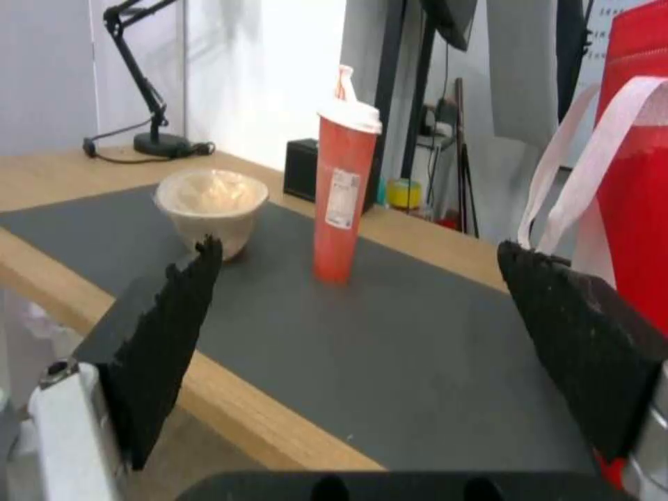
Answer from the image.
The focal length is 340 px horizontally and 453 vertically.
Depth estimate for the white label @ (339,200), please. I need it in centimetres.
45.8
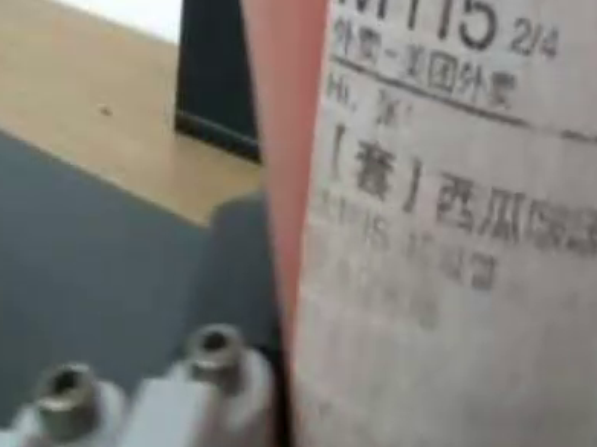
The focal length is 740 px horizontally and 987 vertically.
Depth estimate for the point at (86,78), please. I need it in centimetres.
53.8
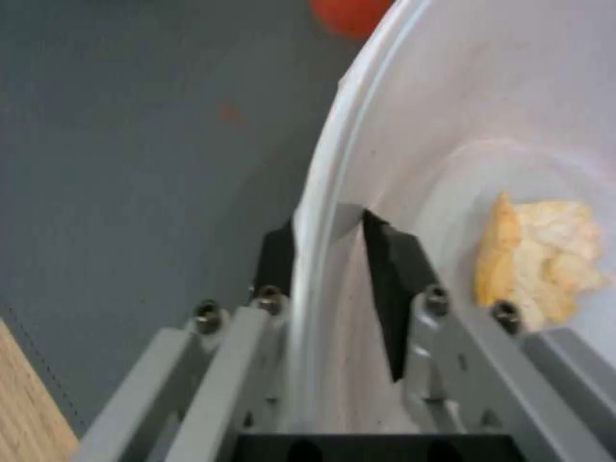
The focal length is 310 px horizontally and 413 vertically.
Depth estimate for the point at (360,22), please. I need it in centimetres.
20.3
